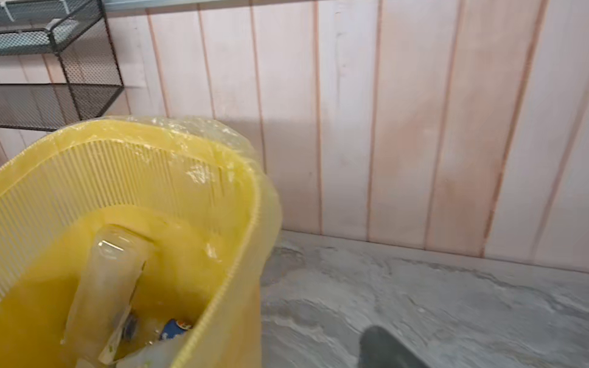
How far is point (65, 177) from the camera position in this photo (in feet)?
1.249

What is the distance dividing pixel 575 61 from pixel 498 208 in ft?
0.626

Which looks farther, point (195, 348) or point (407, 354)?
point (195, 348)

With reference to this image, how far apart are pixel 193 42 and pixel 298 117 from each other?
17.3 cm

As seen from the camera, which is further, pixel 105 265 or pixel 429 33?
pixel 429 33

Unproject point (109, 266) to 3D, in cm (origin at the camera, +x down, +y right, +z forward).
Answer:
(8.5, -19.3, 41.5)

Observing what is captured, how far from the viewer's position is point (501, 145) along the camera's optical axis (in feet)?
1.901

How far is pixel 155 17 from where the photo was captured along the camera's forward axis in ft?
1.667

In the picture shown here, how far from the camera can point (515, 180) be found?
60.6 centimetres

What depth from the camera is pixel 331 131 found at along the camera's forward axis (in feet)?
1.947

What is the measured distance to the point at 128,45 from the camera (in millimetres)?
537

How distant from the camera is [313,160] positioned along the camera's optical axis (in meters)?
0.625

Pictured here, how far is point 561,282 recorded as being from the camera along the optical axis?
633 millimetres

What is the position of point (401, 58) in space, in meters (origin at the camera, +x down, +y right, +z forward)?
(-0.139, 0.116, 0.522)

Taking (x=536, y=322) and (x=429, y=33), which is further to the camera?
(x=536, y=322)

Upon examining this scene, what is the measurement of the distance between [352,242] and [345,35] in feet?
0.950

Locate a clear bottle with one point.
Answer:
[104,284]

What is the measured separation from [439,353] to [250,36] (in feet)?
1.313
